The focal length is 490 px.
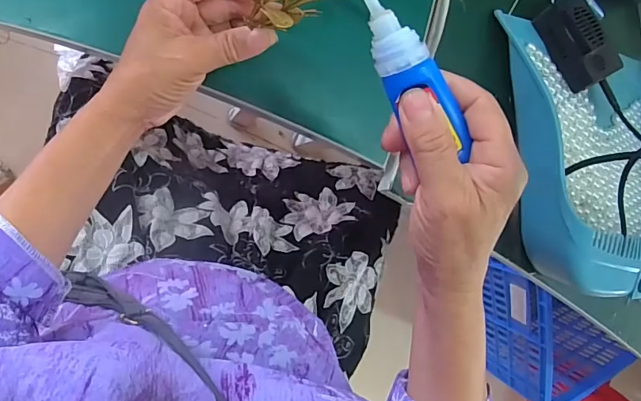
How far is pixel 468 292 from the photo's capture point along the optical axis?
0.831 ft

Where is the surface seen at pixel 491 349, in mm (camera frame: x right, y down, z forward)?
(465, 354, 1171)

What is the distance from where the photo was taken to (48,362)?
0.17 m

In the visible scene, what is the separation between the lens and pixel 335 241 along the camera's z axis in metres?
0.58

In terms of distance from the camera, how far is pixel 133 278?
38.4 centimetres

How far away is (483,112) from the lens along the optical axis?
0.23 meters

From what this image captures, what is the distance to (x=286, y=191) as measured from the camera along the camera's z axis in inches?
26.42

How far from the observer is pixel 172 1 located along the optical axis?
0.892 ft

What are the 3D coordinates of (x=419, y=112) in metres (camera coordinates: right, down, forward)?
(0.048, -0.041, 0.225)

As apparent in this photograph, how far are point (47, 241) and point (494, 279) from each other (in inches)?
40.54

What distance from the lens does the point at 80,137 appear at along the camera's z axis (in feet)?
0.87

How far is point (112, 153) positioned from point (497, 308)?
1040mm

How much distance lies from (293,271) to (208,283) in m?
0.15

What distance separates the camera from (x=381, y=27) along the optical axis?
22.5 centimetres

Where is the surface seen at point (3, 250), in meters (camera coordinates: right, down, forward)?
(-0.187, 0.027, 0.245)
